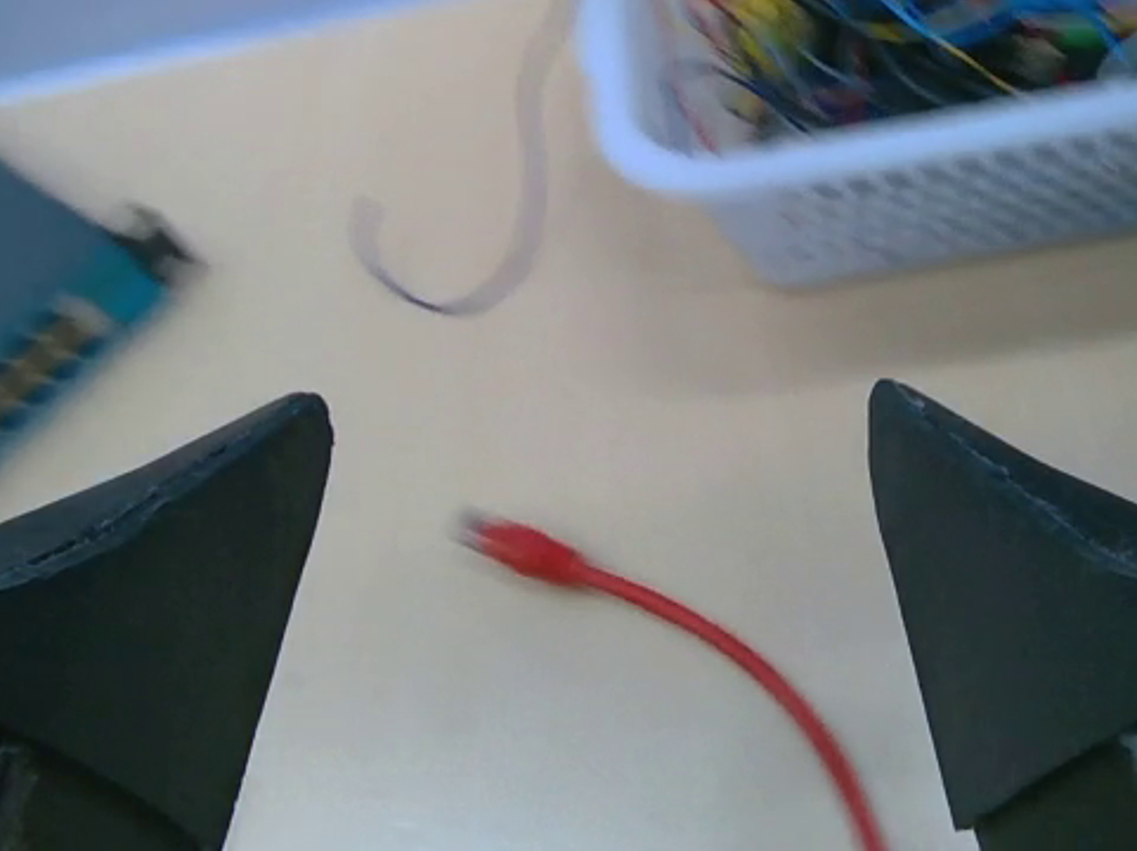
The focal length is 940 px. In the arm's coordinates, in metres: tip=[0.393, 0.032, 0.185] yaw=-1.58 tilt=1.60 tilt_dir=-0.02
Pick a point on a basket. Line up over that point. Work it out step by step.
Basket: pixel (1093, 159)
Spot straight below the gripper: (754, 718)
Gap right in the image ≈ 0.125 m
Gap up in the image ≈ 0.127 m
Image right, in the arm's axes = (cos(yaw), sin(yaw)) = (cos(-1.58), sin(-1.58)) = (-0.009, -1.000)
Image up, in the arm's axes = (-sin(yaw), cos(yaw)) = (1.000, -0.009)
Move = gap right × image right + gap up × image up = 0.125 × (-0.009, -1.000) + 0.127 × (1.000, -0.009) = (0.126, -0.126) m
Goal = tip + move = (0.393, 0.032) + (0.126, -0.126) = (0.519, -0.094) m
Distance to move = √(0.126² + (-0.126)²) = 0.178 m
Already lined up (within 0.02 m)? 0.178 ≥ 0.02, so no
